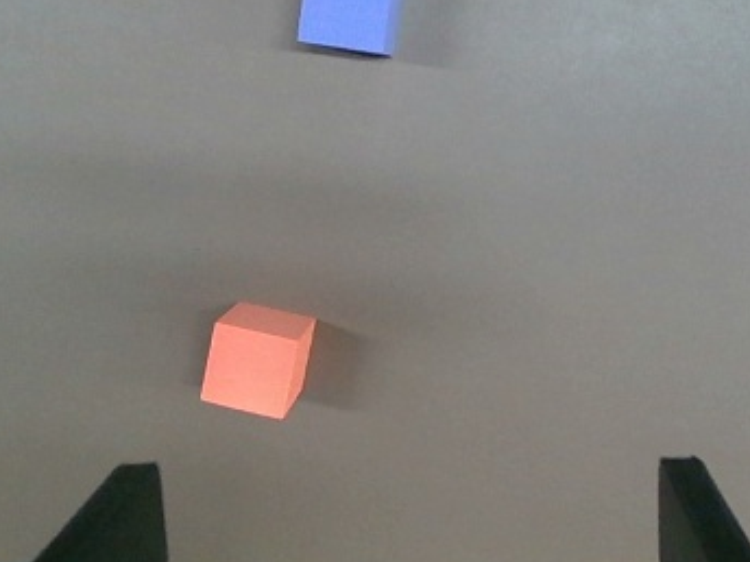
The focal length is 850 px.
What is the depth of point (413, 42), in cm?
62.5
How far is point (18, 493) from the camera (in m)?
0.683
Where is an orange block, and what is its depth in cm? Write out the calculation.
Position in the image: (260, 345)
Edges: (246, 409), (269, 307)
Size in pixels = √((269 − 246)² + (409 − 307)²) = 105 px
Real size ≈ 7.6 cm
Depth = focal length × real size ÷ size in pixels = 850 × 7.6 ÷ 105 = 61.5 cm
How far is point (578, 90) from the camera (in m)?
0.623
